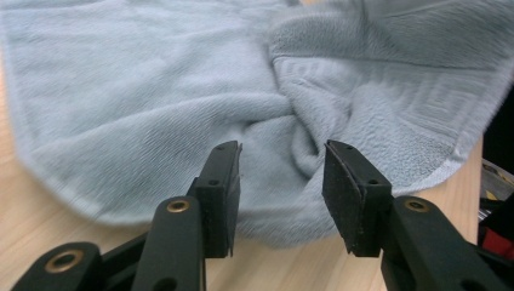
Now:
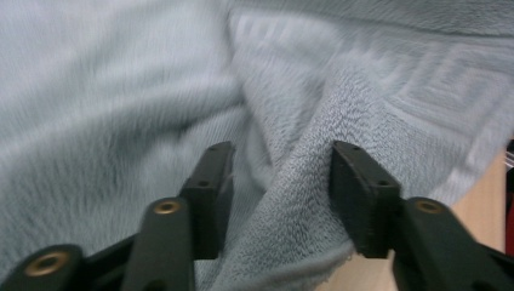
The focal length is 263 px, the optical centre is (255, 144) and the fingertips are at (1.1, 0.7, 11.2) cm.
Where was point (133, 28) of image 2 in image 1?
[205, 53]
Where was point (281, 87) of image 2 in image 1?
[320, 106]
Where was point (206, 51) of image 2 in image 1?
[258, 76]
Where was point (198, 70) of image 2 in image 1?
[253, 88]
